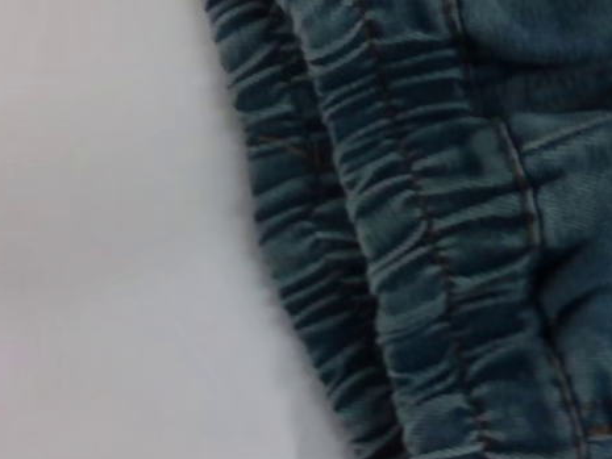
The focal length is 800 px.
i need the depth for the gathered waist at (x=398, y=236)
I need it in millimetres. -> approximately 212 mm
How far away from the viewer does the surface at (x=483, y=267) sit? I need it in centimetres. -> approximately 21.0 cm
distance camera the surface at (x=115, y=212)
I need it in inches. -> approximately 9.2 in
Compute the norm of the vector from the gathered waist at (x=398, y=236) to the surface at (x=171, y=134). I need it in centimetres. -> approximately 7.3 cm
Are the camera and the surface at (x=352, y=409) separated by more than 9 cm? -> yes
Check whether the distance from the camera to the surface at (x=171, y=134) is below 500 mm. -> yes
